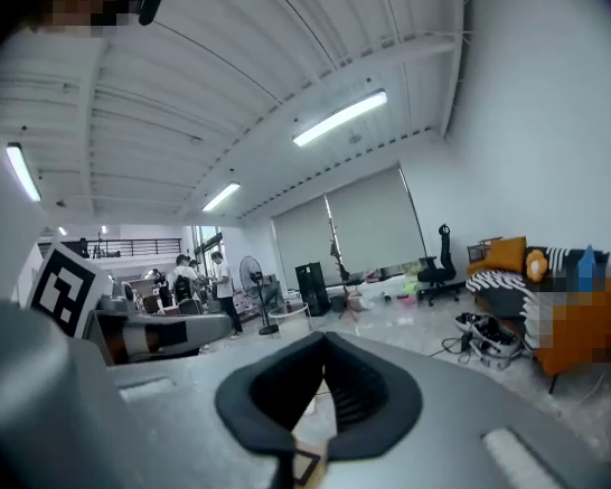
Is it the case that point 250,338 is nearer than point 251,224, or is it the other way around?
point 250,338

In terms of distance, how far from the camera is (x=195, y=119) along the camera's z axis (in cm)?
149.7

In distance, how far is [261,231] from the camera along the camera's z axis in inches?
181.56

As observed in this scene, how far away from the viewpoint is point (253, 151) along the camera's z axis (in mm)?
2360

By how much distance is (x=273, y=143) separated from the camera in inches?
90.51

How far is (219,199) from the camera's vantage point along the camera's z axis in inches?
111.55

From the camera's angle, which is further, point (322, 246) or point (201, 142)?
point (322, 246)

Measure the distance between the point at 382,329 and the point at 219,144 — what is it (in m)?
3.312

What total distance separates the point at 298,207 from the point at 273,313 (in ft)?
8.762

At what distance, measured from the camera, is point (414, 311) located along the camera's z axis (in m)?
2.001

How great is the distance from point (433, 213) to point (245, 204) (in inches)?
164.73

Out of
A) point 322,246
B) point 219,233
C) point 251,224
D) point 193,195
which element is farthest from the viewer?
point 219,233

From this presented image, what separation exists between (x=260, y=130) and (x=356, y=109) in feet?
4.074

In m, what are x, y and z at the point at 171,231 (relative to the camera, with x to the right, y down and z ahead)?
(-6.576, -0.685, 7.207)

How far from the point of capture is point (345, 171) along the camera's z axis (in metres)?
3.284

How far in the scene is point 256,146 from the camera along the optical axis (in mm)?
2256

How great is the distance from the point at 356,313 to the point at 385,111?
3296mm

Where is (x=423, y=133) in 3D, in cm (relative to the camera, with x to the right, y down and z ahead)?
(216.7, -214.5, 237.5)

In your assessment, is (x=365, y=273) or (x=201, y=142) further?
(x=365, y=273)

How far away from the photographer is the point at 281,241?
4.476 metres

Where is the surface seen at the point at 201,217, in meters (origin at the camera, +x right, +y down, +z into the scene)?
(-2.640, -0.686, 3.964)

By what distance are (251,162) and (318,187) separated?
1.565 meters

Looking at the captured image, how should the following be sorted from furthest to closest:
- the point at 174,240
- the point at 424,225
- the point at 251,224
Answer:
1. the point at 174,240
2. the point at 251,224
3. the point at 424,225
